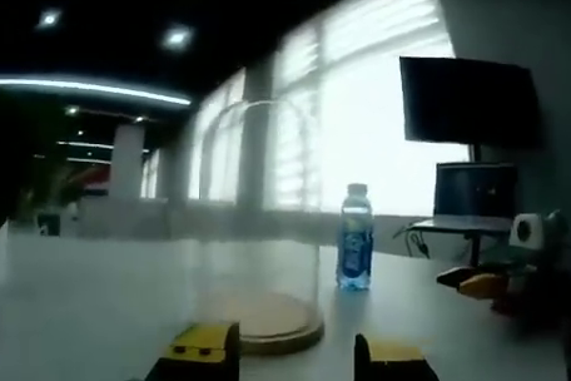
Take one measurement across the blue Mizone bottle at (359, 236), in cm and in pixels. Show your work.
Physical size ≈ 6.7 cm
Edge pixels: (340, 235), (372, 237)
Size in the image = √((372 - 340)² + (237 - 235)²) = 32 px
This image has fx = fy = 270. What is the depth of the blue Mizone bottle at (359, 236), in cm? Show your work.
Depth = focal length · physical size / size in the image = 270 · 6.7 / 32 = 56.5 cm
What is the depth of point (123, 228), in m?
0.944
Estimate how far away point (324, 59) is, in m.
1.889
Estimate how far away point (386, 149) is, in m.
1.505
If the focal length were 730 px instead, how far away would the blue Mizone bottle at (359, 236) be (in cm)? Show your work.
Depth = focal length · physical size / size in the image = 730 · 6.7 / 32 = 152.8 cm
